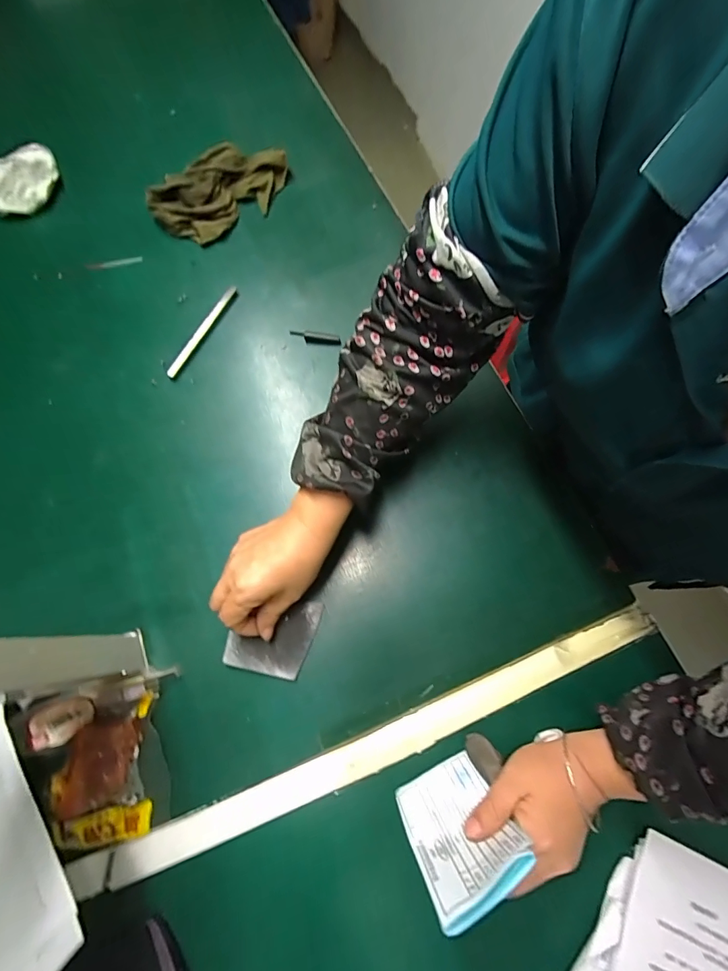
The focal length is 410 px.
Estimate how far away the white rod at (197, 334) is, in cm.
47.2
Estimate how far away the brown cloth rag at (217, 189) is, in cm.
53.0
